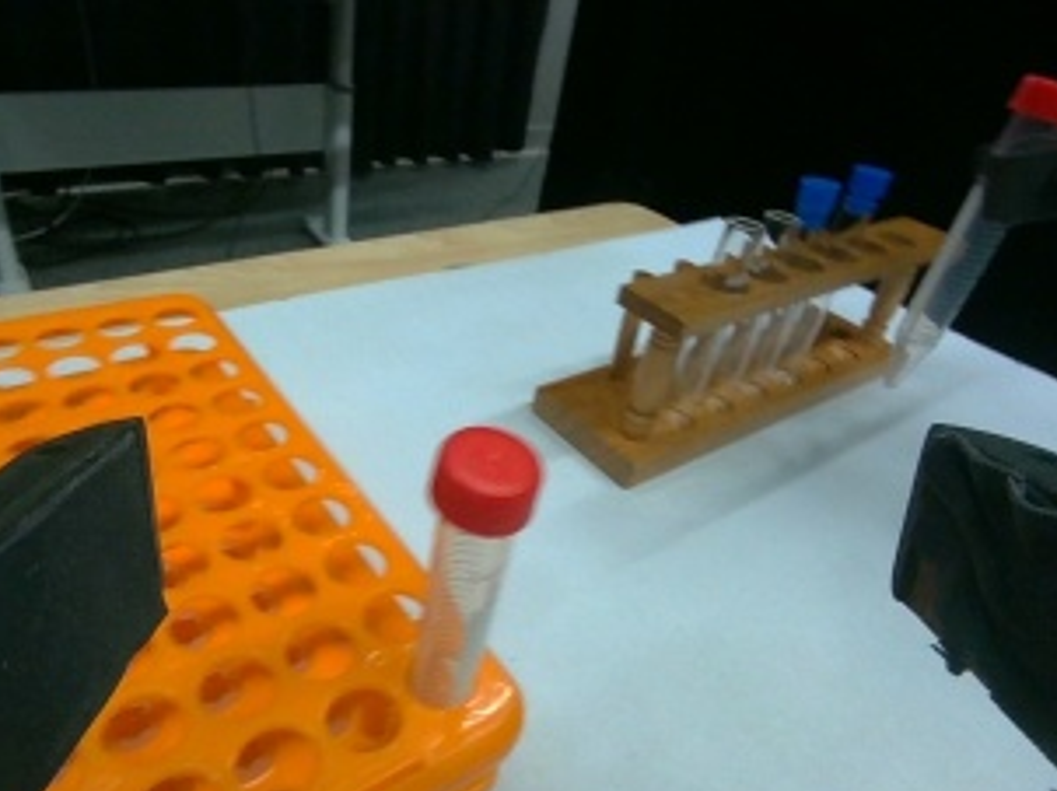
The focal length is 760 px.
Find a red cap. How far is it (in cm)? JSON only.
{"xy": [488, 467], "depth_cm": 14.2}
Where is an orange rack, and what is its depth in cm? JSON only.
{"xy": [260, 736], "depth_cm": 17.5}
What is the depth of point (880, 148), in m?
0.985
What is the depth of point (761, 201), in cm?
116.8
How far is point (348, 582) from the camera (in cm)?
21.9
